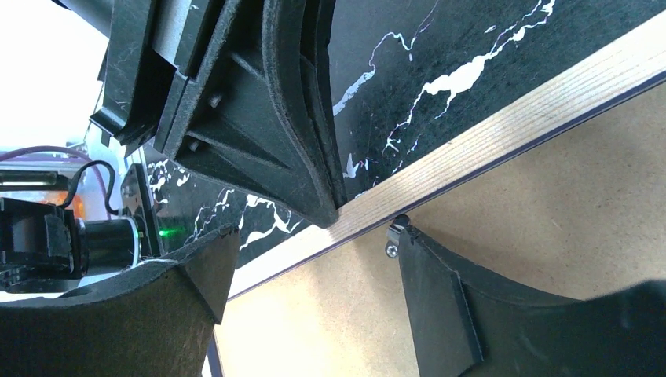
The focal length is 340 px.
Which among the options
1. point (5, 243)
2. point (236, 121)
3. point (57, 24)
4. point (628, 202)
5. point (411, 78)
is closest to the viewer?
point (628, 202)

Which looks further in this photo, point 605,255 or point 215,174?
point 215,174

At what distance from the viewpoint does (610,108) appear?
10.5 centimetres

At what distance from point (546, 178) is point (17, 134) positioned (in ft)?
2.534

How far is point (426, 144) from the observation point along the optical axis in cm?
15.7

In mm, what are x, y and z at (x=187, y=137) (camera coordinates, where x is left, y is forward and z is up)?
(57, 133, 21)

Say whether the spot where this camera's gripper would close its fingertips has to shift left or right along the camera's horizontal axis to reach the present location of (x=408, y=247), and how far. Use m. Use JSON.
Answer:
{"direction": "right", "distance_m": 0.037}

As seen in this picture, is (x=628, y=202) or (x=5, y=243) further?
(x=5, y=243)

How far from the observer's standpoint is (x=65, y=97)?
1.799ft

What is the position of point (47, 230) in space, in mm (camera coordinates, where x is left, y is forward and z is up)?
(278, 327, -38)

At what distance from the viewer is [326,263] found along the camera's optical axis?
190 mm

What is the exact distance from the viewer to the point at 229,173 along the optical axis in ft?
0.507

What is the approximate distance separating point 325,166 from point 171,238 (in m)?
0.278

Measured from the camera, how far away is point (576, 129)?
0.111 meters

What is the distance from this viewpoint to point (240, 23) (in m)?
0.097

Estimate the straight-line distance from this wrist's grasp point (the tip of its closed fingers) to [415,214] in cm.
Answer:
4.5

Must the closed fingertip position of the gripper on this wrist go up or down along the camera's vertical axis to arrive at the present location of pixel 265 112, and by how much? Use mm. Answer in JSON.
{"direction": "up", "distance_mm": 47}

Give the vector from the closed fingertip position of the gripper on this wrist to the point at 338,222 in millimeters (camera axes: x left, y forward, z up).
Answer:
(-10, 25, 2)

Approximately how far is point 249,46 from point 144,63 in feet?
0.105

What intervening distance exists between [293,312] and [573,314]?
18.5 centimetres

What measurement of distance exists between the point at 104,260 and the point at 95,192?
25.3 centimetres

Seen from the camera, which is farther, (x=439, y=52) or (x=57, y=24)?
(x=57, y=24)

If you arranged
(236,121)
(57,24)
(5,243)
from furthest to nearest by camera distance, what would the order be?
(57,24), (5,243), (236,121)

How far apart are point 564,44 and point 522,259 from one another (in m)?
0.078

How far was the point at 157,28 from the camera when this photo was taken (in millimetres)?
96

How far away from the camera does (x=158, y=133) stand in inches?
5.24

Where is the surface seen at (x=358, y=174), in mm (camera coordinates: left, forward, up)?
(-13, 185, 9)
